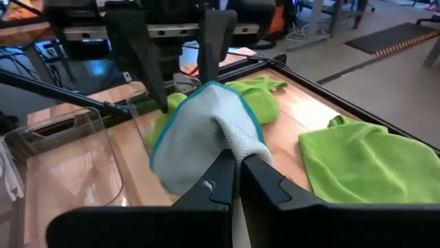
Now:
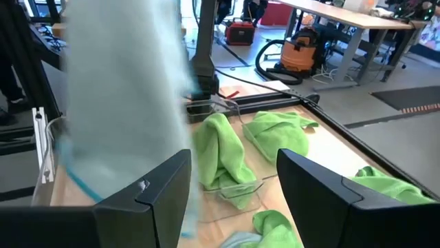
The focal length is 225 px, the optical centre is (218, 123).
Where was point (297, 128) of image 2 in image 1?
[265, 92]
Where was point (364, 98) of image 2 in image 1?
[338, 48]
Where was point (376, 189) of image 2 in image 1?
[345, 136]
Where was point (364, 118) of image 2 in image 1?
[341, 69]
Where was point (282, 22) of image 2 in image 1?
out of view
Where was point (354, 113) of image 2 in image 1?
[330, 65]
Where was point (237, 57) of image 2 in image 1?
hidden
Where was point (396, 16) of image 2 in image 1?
out of view
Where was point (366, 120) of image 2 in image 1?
[343, 70]
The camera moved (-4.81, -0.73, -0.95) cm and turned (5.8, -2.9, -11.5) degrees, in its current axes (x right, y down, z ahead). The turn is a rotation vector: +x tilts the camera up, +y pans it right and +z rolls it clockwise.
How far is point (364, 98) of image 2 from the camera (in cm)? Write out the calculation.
Same point in image 1: (338, 48)
Lens distortion: small
With the camera's turn undone = (338, 48) rotated by (-5.8, 2.9, 11.5) degrees = (361, 97)
Shift in x = 361 − 364 = -3 px, too small to triangulate
Depth ≈ 278.5 cm
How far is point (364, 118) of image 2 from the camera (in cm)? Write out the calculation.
Same point in image 1: (341, 69)
Lens distortion: small
With the camera's turn undone = (341, 69) rotated by (-5.8, 2.9, 11.5) degrees = (361, 118)
Shift in x = 361 − 364 = -3 px, too small to triangulate
Depth ≈ 238.3 cm
